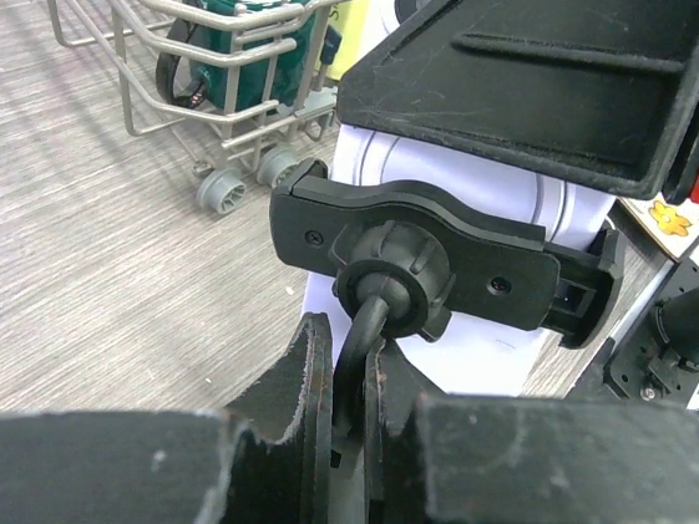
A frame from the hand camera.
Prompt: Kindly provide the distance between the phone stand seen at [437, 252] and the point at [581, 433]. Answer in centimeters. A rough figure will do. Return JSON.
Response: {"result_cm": 9}

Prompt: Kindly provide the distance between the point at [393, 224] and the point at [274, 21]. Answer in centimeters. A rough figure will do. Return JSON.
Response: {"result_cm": 15}

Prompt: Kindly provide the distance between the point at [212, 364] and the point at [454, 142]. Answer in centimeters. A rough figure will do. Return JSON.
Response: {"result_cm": 23}

